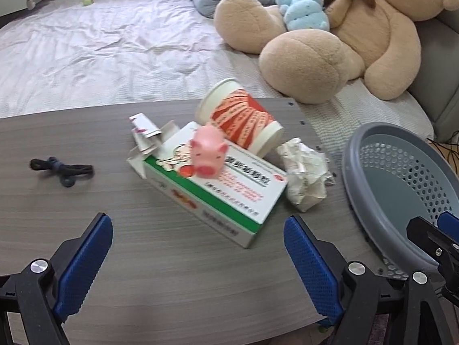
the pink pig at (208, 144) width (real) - 0.031 meters
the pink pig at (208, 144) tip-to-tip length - 0.048 meters
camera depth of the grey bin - 0.355 meters
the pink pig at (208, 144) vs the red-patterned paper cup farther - The red-patterned paper cup
